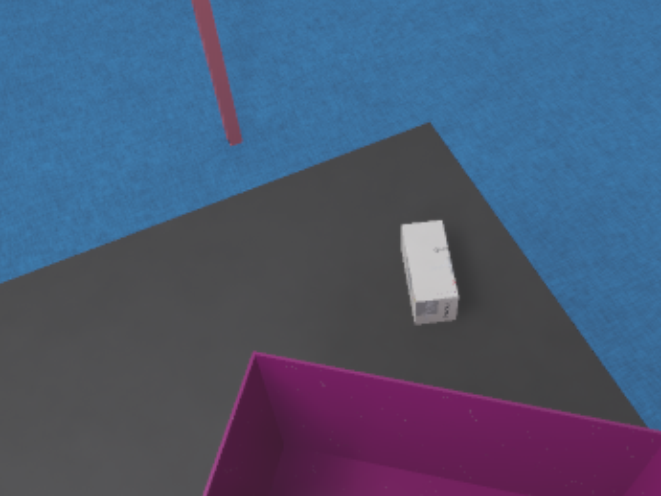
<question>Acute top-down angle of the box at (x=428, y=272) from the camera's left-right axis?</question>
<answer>84°</answer>
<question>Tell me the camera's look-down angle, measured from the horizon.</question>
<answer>54°</answer>
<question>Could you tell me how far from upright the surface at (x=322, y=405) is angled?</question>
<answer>0°</answer>
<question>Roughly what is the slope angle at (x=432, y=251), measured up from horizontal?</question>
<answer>0°</answer>
